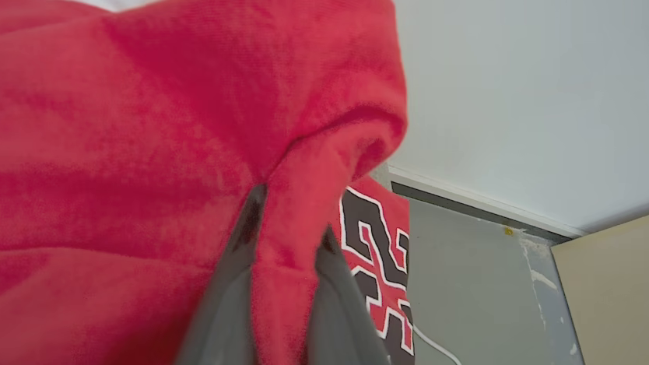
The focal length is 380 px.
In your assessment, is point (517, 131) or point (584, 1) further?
point (517, 131)

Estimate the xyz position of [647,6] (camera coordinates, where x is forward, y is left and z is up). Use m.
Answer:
(0.450, -0.378, 0.206)

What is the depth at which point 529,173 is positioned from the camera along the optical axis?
2.561ft

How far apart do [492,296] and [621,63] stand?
0.486m

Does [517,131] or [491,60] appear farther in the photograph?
[517,131]

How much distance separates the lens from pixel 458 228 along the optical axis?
852 millimetres

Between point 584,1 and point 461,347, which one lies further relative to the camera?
point 461,347

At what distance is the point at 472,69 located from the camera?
1.712ft

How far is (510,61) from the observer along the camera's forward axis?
0.515 m

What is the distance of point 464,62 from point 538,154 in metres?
0.311

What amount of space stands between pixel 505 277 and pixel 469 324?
0.528 ft

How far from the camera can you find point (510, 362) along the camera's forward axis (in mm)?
739

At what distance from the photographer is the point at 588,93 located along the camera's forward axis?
57.7 cm

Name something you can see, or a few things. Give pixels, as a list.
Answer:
- garment (70,171)

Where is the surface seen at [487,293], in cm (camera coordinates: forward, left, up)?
(80.6, -32.3, -22.1)

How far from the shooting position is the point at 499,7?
0.437 metres

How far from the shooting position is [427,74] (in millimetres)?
521
